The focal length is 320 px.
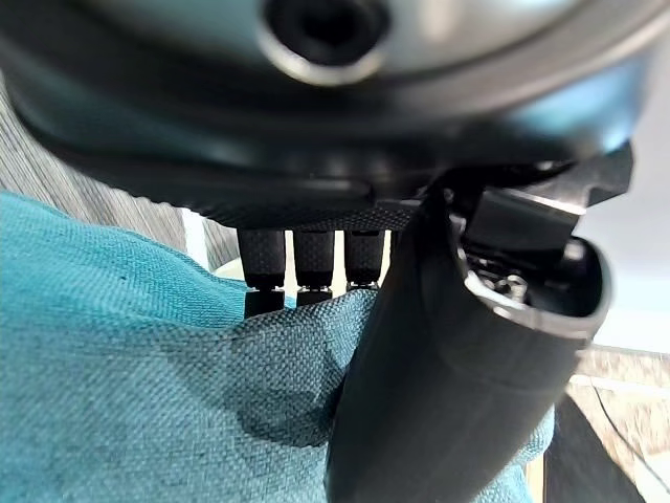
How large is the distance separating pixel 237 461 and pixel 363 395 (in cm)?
4.7

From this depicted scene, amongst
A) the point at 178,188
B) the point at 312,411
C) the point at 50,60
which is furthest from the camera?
the point at 312,411

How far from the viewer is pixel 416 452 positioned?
7.3 cm

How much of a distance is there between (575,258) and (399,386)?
0.045m

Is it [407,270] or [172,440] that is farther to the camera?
[172,440]

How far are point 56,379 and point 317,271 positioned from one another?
3.48 inches

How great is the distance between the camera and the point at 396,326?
69 millimetres

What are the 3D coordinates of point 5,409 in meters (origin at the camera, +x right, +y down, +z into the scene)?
(-0.093, 0.039, 0.084)

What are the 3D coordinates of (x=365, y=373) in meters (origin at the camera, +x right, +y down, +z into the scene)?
(0.004, 0.027, 0.079)

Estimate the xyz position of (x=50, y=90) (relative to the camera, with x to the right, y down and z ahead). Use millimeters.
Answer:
(-46, -27, 48)

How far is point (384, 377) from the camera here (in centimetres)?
7.3

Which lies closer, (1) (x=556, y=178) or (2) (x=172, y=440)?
(1) (x=556, y=178)

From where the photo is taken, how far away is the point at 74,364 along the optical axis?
0.092m

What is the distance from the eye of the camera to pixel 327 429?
0.093 metres

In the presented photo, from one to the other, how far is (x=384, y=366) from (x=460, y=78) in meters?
0.057

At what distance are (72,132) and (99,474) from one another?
0.091 m

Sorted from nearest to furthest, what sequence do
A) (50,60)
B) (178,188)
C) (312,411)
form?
(50,60) → (178,188) → (312,411)

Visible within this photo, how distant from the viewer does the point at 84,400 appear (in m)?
0.090

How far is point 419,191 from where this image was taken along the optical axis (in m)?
0.068

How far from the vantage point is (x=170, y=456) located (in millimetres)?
92

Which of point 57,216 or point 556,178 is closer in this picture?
point 556,178

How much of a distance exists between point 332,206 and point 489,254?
3.5cm

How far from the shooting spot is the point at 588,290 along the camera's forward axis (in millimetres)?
60
